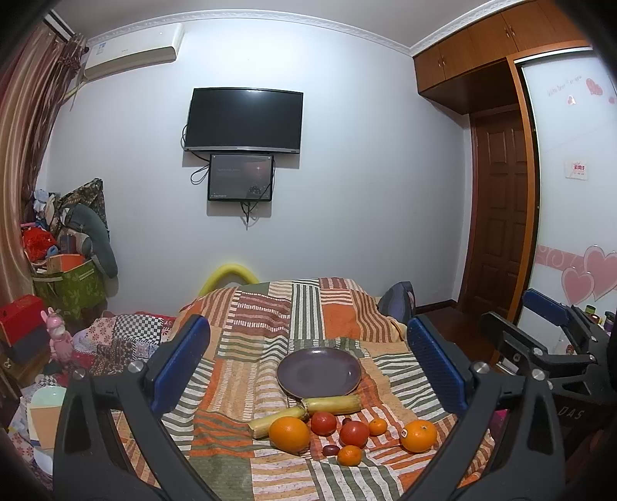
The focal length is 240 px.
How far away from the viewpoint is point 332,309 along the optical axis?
78.8 centimetres

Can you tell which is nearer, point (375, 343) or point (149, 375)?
point (149, 375)

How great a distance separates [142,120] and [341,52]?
1.556 metres

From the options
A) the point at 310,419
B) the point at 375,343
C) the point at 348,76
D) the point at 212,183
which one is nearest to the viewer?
the point at 310,419

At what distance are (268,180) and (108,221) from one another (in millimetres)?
1153

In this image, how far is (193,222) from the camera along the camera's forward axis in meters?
1.360

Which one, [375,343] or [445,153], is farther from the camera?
[445,153]

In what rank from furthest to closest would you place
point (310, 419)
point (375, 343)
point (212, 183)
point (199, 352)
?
point (212, 183) → point (375, 343) → point (310, 419) → point (199, 352)

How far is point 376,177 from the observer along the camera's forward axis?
164.3 centimetres

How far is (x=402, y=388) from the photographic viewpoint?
1.405 ft

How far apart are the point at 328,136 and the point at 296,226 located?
2.171 feet

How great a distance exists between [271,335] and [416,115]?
78.73 inches

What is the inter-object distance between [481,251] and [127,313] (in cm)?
302.3

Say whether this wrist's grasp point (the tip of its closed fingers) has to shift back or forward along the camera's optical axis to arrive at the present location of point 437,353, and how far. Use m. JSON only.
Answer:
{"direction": "back", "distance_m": 0.049}

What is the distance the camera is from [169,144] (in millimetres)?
1218

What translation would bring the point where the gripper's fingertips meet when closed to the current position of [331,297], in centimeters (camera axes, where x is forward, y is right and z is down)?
(72.9, 8.2, 14.4)

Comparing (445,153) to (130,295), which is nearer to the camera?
(130,295)

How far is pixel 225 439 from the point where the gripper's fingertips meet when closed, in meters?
0.338

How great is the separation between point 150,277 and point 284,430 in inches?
58.03

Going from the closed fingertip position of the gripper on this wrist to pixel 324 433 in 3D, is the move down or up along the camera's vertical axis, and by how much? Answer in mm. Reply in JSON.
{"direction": "down", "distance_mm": 278}

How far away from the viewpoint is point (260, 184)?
4.471ft

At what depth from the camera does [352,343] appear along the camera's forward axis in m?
0.648

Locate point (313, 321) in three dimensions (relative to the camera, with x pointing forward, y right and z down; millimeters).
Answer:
(723, 14, 228)

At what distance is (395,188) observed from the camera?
170.3 centimetres

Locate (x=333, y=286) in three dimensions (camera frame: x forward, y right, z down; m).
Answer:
(0.924, 0.097, 0.150)

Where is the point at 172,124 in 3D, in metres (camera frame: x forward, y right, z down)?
(1.192, -0.883, -0.803)

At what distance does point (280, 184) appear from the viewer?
4.828 ft
